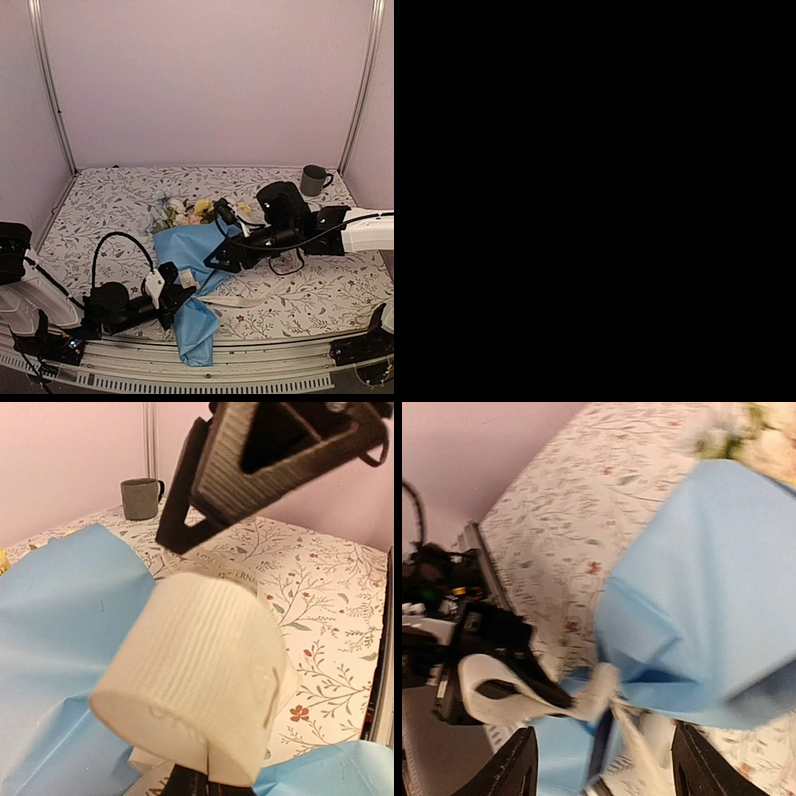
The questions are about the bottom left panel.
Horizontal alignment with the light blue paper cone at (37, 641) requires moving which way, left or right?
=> left
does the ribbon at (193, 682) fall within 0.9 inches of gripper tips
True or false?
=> False.
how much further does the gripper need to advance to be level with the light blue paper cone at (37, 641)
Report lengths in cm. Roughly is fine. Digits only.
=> 6
